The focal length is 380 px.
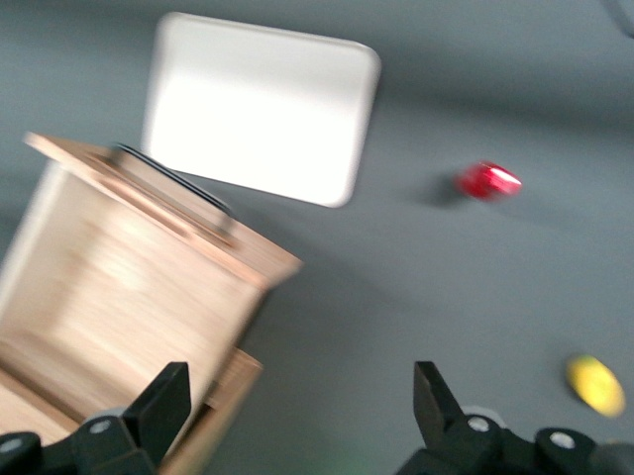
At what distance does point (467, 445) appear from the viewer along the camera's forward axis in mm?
85

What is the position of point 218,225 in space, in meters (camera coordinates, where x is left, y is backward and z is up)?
(0.114, -0.421, 0.014)

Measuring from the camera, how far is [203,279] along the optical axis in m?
0.491

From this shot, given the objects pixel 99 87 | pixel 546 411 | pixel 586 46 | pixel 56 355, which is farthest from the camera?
pixel 99 87

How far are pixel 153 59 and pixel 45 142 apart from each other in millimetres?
359

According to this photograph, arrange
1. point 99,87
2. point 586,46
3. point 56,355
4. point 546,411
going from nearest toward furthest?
point 56,355, point 586,46, point 546,411, point 99,87

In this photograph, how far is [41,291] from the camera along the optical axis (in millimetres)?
502

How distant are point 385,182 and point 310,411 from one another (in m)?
0.447

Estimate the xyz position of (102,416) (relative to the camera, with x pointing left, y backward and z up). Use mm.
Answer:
(58, -101, -47)

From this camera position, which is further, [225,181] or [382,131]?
[225,181]

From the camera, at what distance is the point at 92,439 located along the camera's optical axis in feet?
0.297

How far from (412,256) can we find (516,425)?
345 mm

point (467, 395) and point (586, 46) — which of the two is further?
point (467, 395)

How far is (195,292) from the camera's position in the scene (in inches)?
19.54

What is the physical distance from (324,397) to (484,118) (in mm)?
561

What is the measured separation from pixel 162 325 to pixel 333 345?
1.012ft

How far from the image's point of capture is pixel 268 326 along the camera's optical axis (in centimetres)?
71.0

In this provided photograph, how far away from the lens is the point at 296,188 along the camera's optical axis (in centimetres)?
66.8

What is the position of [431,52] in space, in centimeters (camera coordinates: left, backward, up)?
(-17.5, -60.5, 29.6)

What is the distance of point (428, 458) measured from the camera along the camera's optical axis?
0.075m

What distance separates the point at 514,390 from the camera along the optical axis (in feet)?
2.129

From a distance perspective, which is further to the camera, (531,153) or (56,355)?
(531,153)

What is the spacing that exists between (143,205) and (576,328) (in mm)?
670
